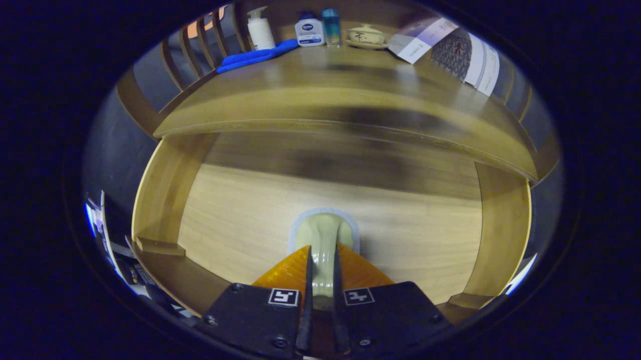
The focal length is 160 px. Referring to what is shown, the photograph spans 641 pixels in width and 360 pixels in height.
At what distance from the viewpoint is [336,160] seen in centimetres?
21.0

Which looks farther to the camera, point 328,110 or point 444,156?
point 444,156

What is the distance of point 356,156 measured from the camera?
21.1cm

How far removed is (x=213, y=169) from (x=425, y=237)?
33.3 cm

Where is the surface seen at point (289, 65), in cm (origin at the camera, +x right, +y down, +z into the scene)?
(-4.7, -17.6, 15.3)

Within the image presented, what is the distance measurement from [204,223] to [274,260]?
0.427 feet

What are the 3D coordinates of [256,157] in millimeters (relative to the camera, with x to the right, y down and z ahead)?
(-102, -42, 222)

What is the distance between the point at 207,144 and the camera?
9.05 inches

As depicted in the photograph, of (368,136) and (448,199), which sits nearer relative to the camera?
(368,136)

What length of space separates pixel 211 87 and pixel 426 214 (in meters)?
0.39

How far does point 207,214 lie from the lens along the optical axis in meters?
0.19

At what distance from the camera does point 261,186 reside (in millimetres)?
203

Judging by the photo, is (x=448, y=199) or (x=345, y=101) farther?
(x=448, y=199)

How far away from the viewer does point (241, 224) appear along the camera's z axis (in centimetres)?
18.3

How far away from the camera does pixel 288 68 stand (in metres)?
0.15

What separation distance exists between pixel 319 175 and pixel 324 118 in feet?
0.37

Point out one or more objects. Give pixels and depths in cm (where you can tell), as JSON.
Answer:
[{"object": "small blue bottle", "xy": [331, 26]}, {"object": "saucer", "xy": [367, 46]}, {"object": "pulled-out drawer", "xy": [235, 215], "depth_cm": 18.9}, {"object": "blue cloth", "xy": [255, 55]}, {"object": "white-and-blue bottle", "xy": [308, 31]}, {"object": "pale green ceramic spoon", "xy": [323, 231]}]

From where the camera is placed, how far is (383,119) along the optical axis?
0.302ft
